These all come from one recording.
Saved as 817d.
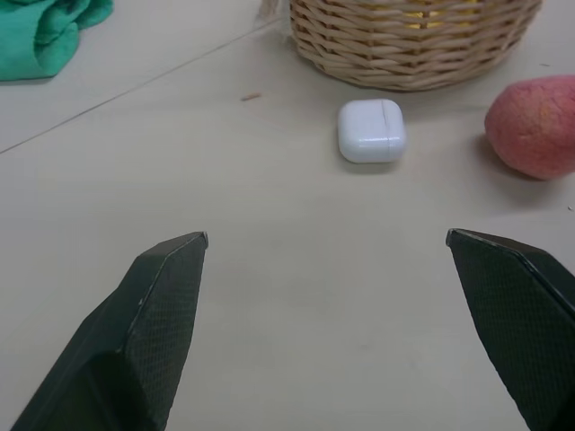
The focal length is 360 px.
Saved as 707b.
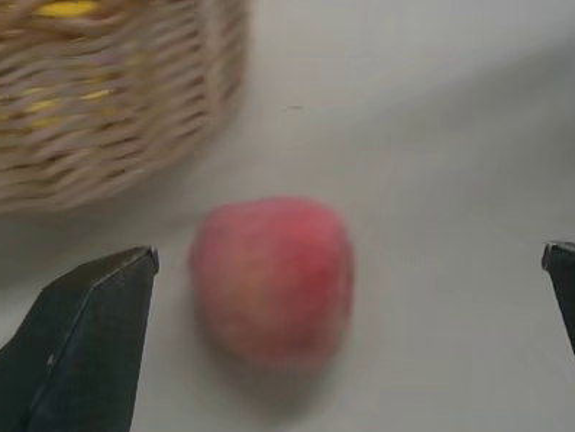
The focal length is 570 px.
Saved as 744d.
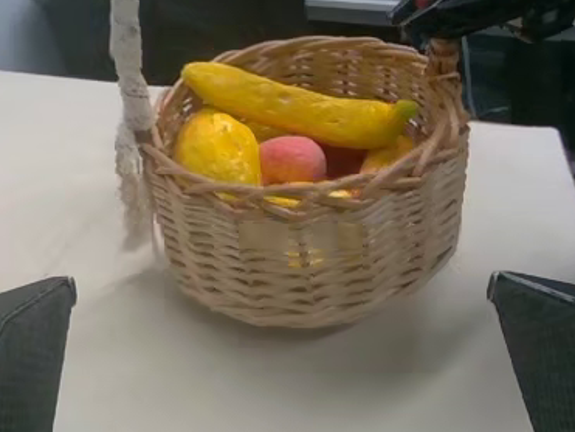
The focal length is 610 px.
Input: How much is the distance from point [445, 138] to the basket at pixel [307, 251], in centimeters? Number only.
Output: 9.3
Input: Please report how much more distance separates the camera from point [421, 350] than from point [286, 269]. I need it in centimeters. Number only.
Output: 5.0
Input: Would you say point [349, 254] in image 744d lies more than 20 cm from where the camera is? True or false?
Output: True.
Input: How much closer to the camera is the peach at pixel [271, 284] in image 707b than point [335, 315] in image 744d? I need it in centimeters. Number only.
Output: 16.2
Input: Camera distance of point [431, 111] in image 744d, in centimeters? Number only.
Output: 38.7
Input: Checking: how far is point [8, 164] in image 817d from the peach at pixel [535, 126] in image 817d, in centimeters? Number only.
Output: 36.4
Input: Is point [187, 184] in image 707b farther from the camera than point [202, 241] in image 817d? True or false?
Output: True.
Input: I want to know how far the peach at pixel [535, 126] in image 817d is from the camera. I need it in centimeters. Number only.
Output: 19.3
